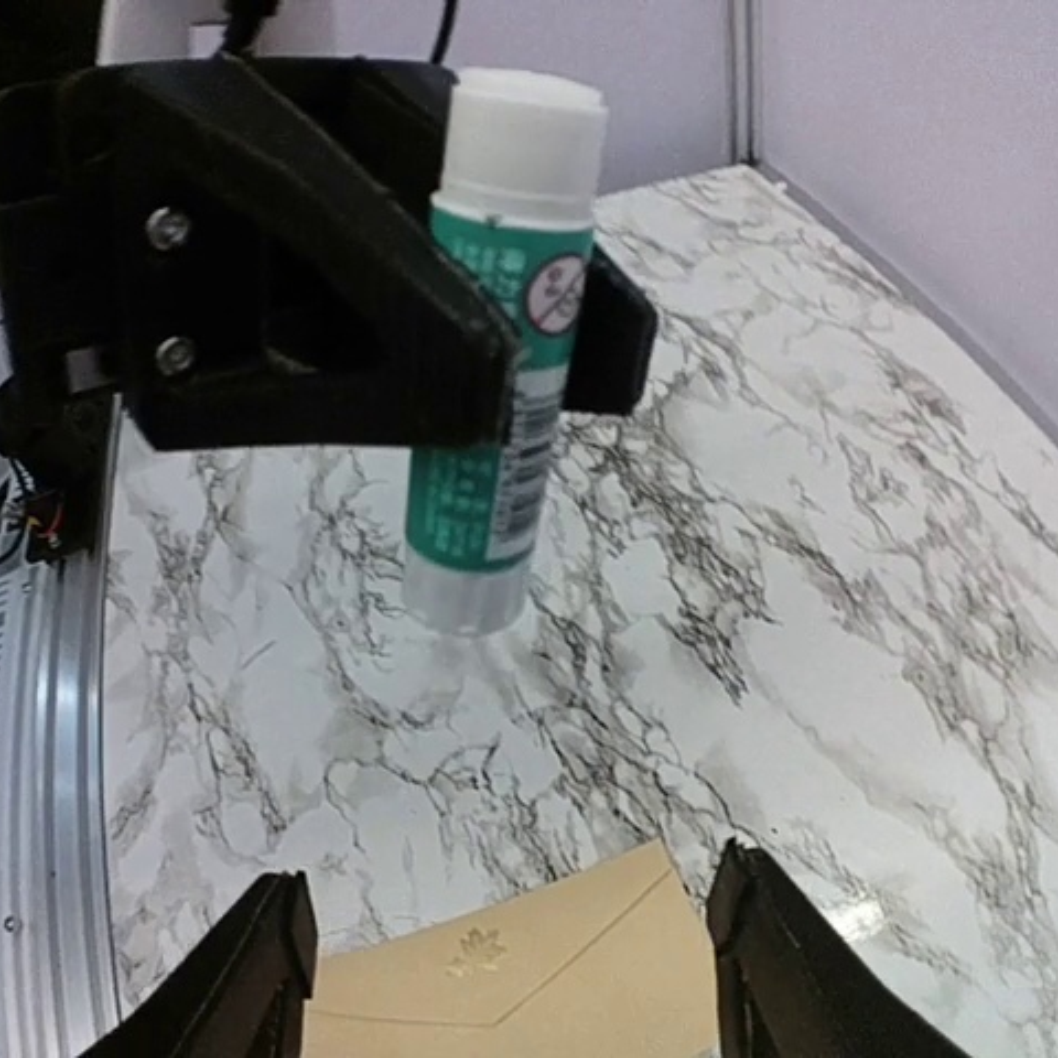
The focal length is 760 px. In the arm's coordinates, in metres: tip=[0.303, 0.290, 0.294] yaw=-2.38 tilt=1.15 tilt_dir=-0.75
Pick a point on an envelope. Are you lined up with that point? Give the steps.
Envelope: pixel (596, 964)
Where the gripper would land if lowered straight down: (579, 1010)
Offset right in the image ≈ 0.009 m
Offset up in the image ≈ 0.023 m
Image right, in the arm's axes = (cos(yaw), sin(yaw)) = (cos(-2.38), sin(-2.38)) = (-0.724, -0.690)
Image up, in the arm's axes = (-sin(yaw), cos(yaw)) = (0.690, -0.724)
Move = offset right * image right + offset up * image up = 0.009 * (-0.724, -0.690) + 0.023 * (0.690, -0.724) = (0.009, -0.023) m
Goal = tip + move = (0.303, 0.290) + (0.009, -0.023) = (0.312, 0.267) m
Distance to move = sqrt(0.009^2 + (-0.023)^2) = 0.025 m
Lined up (within 0.02 m)? 0.025 >= 0.02, so no
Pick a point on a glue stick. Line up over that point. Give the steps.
Glue stick: pixel (512, 208)
Where the gripper would land if lowered straight down: (579, 1010)
Offset right in the image ≈ 0.012 m (measured parallel to the ground, though from here the point appears left of the landing spot)
Offset up in the image ≈ 0.055 m
Image right, in the arm's axes = (cos(yaw), sin(yaw)) = (cos(-2.38), sin(-2.38)) = (-0.724, -0.690)
Image up, in the arm's axes = (-sin(yaw), cos(yaw)) = (0.690, -0.724)
Move = offset right * image right + offset up * image up = 0.012 * (-0.724, -0.690) + 0.055 * (0.690, -0.724) = (0.029, -0.048) m
Goal = tip + move = (0.303, 0.290) + (0.029, -0.048) = (0.332, 0.242) m
Distance to move = sqrt(0.029^2 + (-0.048)^2) = 0.056 m
Lined up already (within 0.02 m)? 0.056 >= 0.02, so no
